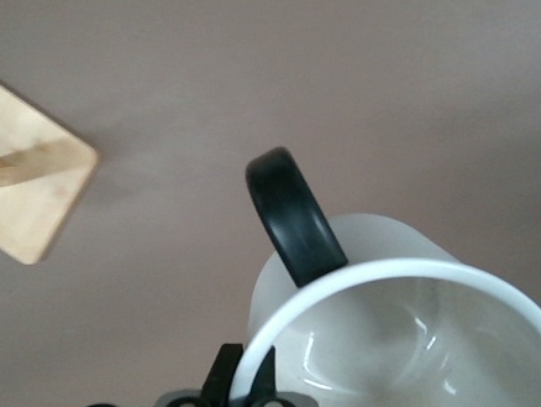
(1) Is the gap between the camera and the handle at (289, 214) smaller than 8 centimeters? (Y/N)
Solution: N.
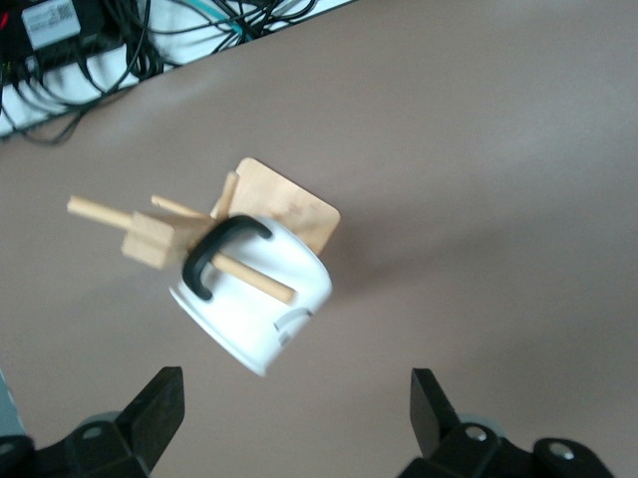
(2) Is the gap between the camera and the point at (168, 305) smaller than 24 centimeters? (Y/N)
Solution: N.
